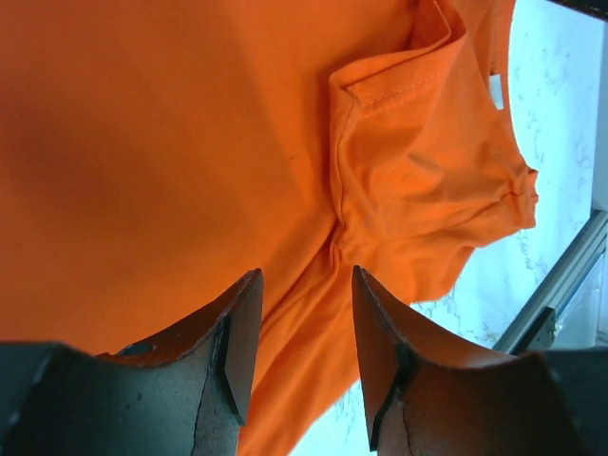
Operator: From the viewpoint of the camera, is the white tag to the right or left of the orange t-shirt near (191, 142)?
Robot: right
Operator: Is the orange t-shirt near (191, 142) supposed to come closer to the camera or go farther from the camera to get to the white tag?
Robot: farther
